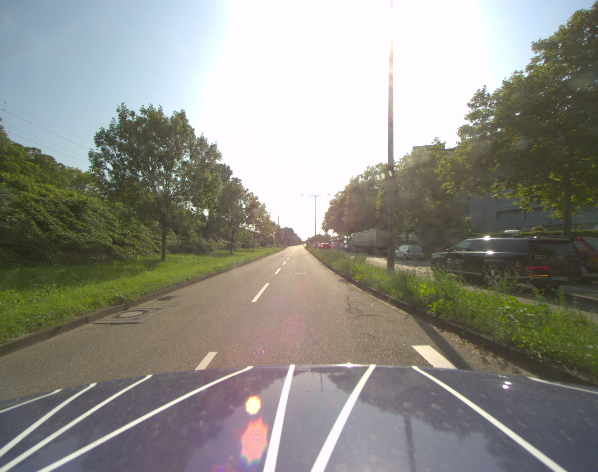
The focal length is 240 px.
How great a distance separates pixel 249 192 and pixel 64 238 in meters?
19.1

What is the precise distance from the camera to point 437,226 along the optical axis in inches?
1045

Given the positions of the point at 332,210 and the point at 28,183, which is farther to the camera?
the point at 332,210

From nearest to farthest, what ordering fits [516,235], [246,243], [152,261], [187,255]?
1. [152,261]
2. [187,255]
3. [516,235]
4. [246,243]

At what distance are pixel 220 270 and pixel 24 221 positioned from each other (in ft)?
30.4

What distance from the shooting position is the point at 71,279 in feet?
26.3

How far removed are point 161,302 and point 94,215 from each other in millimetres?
16128

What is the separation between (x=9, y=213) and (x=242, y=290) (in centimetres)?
1317

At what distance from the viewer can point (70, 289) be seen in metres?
6.85

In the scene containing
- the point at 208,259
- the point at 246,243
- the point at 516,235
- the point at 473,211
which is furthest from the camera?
the point at 473,211

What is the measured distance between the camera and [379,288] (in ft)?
22.5

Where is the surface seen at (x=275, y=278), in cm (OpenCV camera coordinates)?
(-111, 204, 1121)

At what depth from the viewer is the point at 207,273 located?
11826 millimetres

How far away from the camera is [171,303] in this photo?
22.7 feet

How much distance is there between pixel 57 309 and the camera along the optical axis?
196 inches

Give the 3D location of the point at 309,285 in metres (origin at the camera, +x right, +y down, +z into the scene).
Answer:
(0.39, 1.96, 9.23)

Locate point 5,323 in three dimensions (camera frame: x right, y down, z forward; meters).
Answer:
(-5.05, 1.51, 3.89)

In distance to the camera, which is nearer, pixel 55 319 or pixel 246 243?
pixel 55 319

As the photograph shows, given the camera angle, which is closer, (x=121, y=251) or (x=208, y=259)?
(x=121, y=251)

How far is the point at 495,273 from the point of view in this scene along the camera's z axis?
487 centimetres

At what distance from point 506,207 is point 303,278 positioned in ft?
217

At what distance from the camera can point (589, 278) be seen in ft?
20.4

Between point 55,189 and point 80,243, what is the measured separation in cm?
1101
